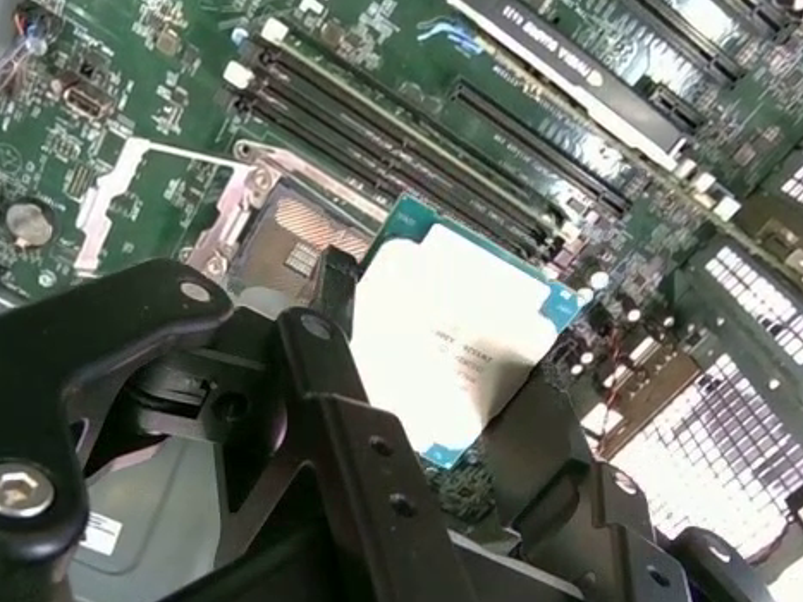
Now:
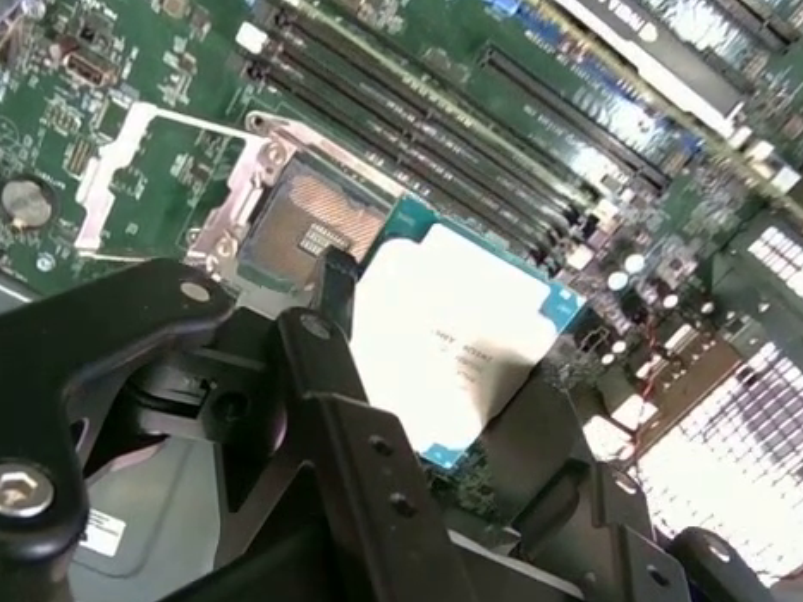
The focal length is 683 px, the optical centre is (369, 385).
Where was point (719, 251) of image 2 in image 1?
[679, 268]
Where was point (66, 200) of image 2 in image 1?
[66, 221]
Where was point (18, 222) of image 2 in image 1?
[21, 242]
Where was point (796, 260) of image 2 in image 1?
[746, 279]
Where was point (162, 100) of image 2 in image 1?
[156, 130]
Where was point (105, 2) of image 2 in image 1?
[103, 40]
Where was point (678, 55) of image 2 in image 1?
[623, 98]
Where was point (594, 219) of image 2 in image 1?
[559, 240]
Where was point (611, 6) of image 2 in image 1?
[560, 54]
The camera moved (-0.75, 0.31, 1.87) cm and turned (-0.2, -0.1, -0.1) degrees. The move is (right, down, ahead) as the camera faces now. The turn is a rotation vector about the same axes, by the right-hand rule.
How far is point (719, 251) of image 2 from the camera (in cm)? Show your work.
Same point in image 1: (679, 268)
Lens distortion: small
Corrected for the turn = (679, 268) rotated by (0.2, 0.1, 0.1) degrees = (681, 266)
Disparity in x = 681 - 719 = -38 px
Pixels from centre = 681 - 369 = 312 px
Depth = (focal length · move right - pixels from centre · move ahead) / disparity = (683 · (-0.75) - 312 · 1.87) / (-38) = (-512.25 - 583.44) / (-38) = -1095.69 / (-38) = 28.8 cm
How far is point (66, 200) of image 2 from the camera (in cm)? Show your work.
Same point in image 1: (66, 221)
Lens distortion: small
Corrected for the turn = (66, 221) rotated by (0.2, 0.1, 0.1) degrees = (67, 218)
Disparity in y = 218 - 200 = 18 px
Pixels from centre = 218 - 385 = -167 px
Depth = (focal length · move down - pixels from centre · move ahead) / disparity = (683 · 0.31 - (-167) · 1.87) / 18 = (211.73 - (-312.29)) / 18 = 524.02 / 18 = 29.1 cm
